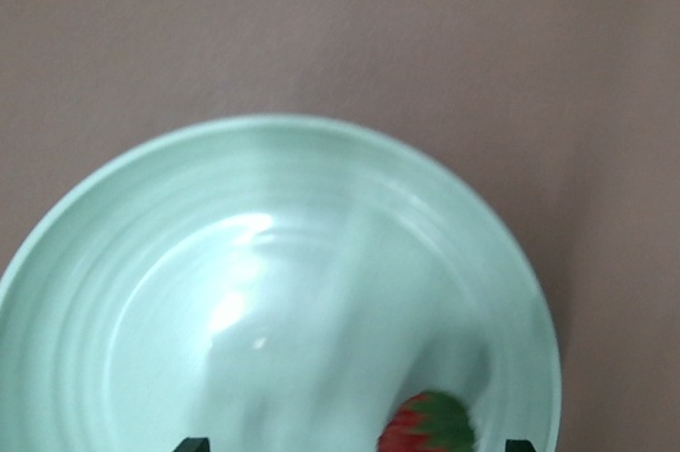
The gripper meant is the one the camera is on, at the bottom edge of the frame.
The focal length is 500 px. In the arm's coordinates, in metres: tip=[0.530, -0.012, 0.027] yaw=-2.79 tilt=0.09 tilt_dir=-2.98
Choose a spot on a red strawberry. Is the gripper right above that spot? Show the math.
Red strawberry: at (428, 439)
Where the gripper would land: (358, 416)
Gap right in the image ≈ 0.025 m
Gap up in the image ≈ -0.005 m
Image right, in the arm's axes = (cos(yaw), sin(yaw)) = (cos(-2.79), sin(-2.79)) = (-0.939, -0.344)
Image up, in the arm's axes = (-sin(yaw), cos(yaw)) = (0.344, -0.939)
Move = gap right × image right + gap up × image up = 0.025 × (-0.939, -0.344) + (-0.005) × (0.344, -0.939) = (-0.025, -0.004) m
Target = tip + move = (0.530, -0.012) + (-0.025, -0.004) = (0.505, -0.016) m
Distance to move = √((-0.025)² + (-0.004)²) = 0.025 m
Lined up (within 0.02 m)? 0.025 ≥ 0.02, so no
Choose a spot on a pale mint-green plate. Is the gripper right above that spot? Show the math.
Pale mint-green plate: at (256, 281)
Where the gripper would land: (358, 416)
Gap right in the image ≈ -0.037 m
Gap up in the image ≈ 0.053 m
Image right, in the arm's axes = (cos(yaw), sin(yaw)) = (cos(-2.79), sin(-2.79)) = (-0.939, -0.344)
Image up, in the arm's axes = (-sin(yaw), cos(yaw)) = (0.344, -0.939)
Move = gap right × image right + gap up × image up = -0.037 × (-0.939, -0.344) + 0.053 × (0.344, -0.939) = (0.053, -0.037) m
Target = tip + move = (0.530, -0.012) + (0.053, -0.037) = (0.583, -0.049) m
Distance to move = √(0.053² + (-0.037)²) = 0.065 m
Lined up (within 0.02 m)? 0.065 ≥ 0.02, so no
